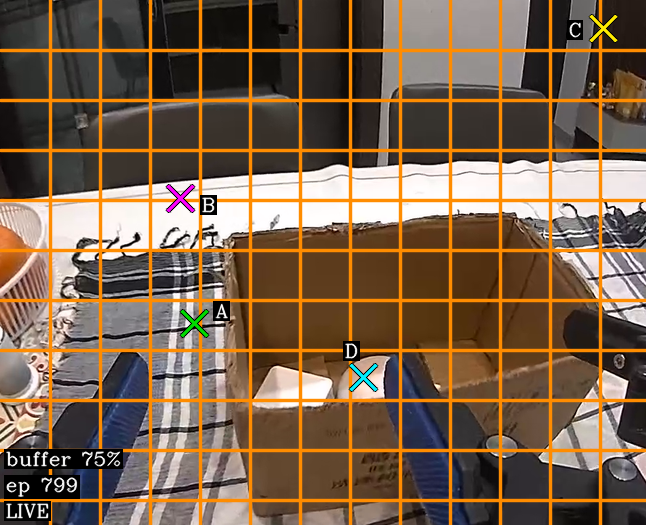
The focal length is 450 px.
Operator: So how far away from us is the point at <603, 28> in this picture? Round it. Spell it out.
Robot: Two hundred twelve centimetres.
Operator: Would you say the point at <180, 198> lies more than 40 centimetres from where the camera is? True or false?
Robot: True.
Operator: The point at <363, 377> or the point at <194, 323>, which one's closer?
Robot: The point at <363, 377>.
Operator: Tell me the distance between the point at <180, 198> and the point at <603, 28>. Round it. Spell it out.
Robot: Two hundred eighty-six centimetres.
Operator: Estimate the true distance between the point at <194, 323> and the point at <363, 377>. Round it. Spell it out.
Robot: Nineteen centimetres.
